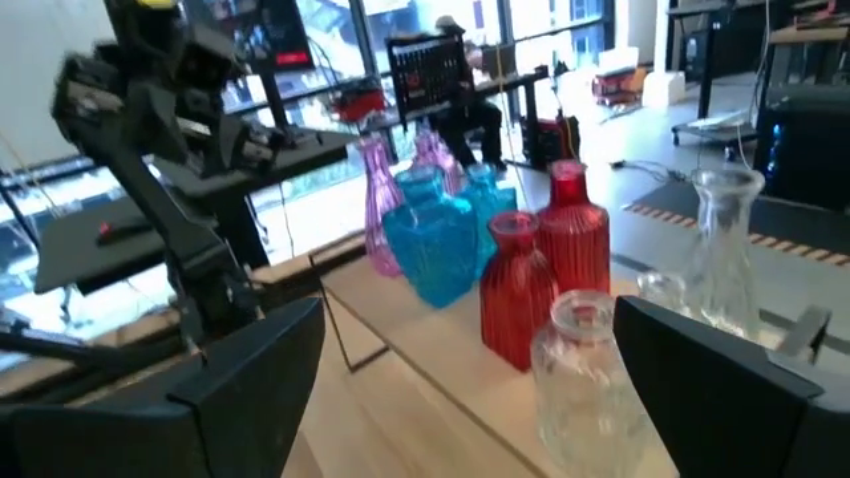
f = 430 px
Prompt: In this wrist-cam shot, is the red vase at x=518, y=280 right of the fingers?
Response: Yep.

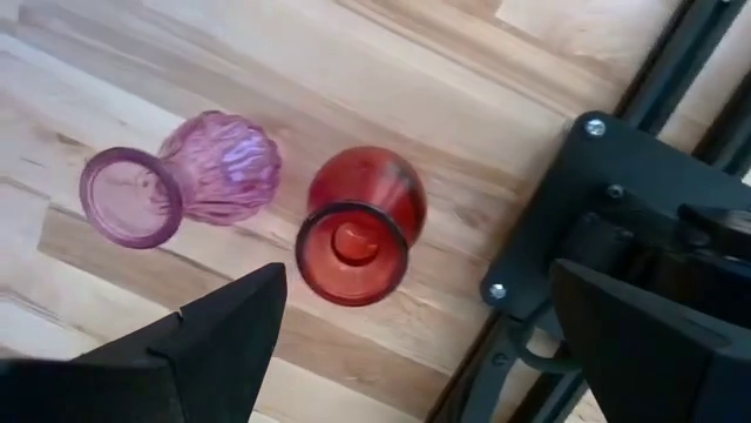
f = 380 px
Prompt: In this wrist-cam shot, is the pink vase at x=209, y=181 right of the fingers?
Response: Nope.

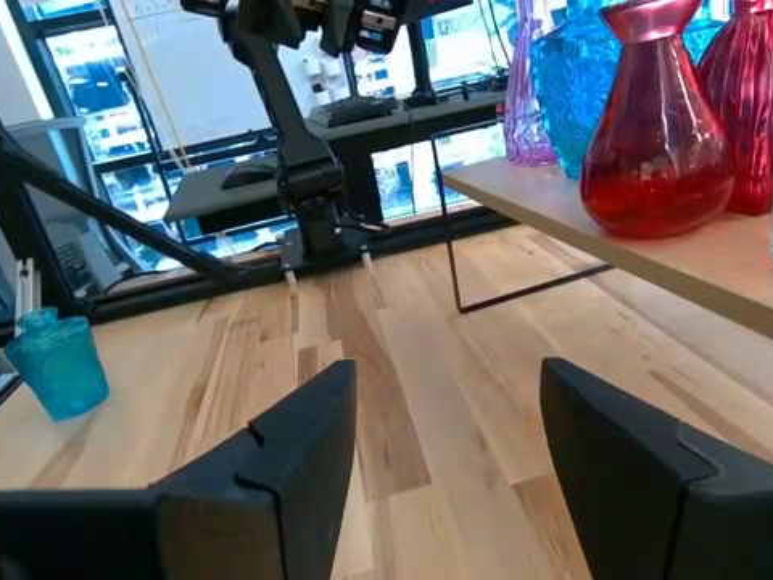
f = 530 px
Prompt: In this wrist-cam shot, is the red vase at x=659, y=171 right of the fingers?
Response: Yep.

